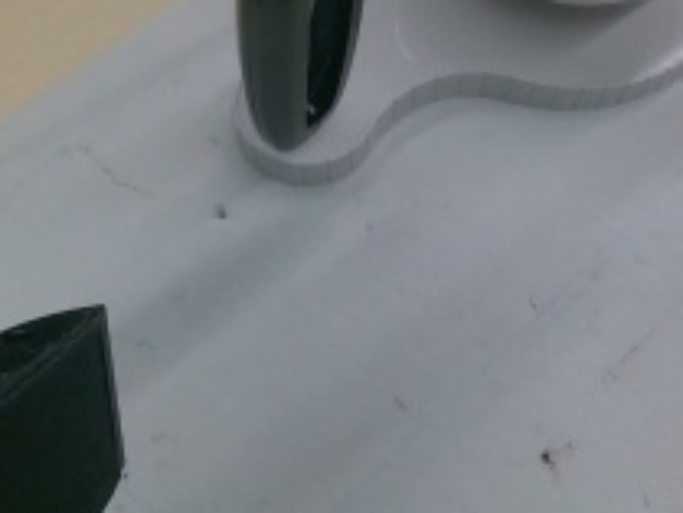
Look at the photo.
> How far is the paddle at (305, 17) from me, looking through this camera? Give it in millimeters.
204
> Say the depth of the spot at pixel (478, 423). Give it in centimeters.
25.5
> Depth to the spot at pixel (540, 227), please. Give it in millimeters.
284
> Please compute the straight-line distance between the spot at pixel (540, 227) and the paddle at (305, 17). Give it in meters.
0.133
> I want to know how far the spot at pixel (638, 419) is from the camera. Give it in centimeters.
25.6
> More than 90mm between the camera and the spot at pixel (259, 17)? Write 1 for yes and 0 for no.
1
